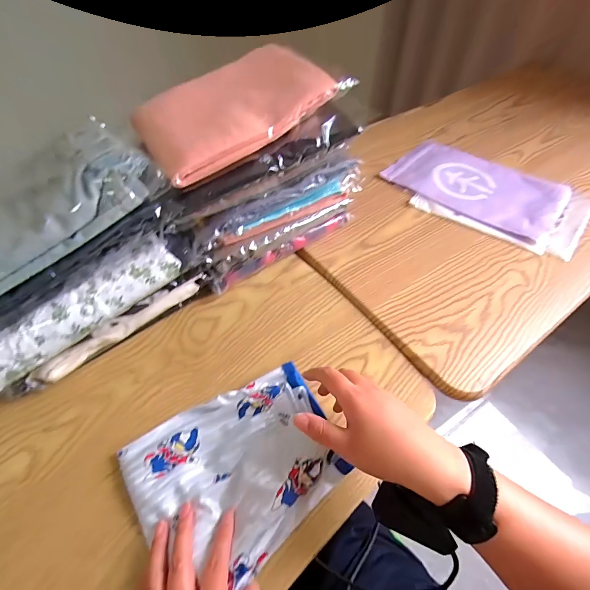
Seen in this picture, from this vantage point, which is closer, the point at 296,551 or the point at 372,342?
the point at 296,551

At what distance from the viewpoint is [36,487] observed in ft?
1.088

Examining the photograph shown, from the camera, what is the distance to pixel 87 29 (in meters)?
0.997

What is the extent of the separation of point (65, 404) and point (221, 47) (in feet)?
4.657

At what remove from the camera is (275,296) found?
48.4 centimetres

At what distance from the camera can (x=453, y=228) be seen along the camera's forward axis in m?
0.557

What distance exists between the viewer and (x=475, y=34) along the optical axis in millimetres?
1132

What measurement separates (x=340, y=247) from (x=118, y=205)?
0.337 metres

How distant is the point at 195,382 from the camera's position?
0.401m

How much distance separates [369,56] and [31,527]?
1.888 metres

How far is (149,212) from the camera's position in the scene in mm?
347

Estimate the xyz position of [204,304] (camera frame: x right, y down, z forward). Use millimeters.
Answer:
(-135, 14, 473)

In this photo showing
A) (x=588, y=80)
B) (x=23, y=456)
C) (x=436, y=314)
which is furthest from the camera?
(x=588, y=80)

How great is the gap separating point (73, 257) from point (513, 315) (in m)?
0.552

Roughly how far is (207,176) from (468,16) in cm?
133.6

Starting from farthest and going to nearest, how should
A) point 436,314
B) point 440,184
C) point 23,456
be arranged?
point 440,184 → point 436,314 → point 23,456

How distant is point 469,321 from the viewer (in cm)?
44.3

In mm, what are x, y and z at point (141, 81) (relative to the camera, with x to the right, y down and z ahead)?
(-561, -780, 1158)

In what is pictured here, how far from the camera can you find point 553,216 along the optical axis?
0.566 metres

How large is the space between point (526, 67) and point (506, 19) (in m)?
0.168

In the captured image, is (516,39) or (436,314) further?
(516,39)

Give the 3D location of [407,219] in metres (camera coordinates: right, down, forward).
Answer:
(0.204, -0.138, 0.576)

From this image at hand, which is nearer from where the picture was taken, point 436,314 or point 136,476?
point 136,476
